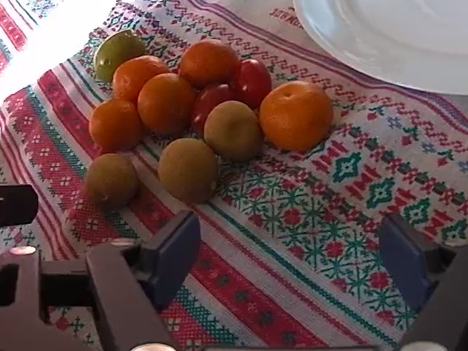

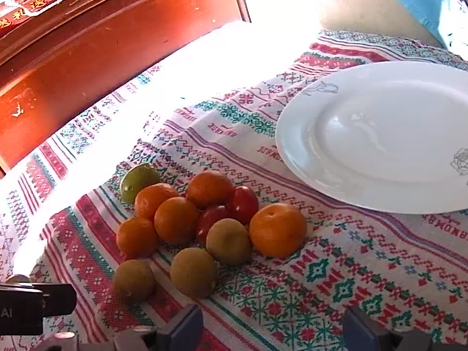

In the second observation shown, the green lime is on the left.
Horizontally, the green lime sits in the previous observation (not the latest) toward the left.
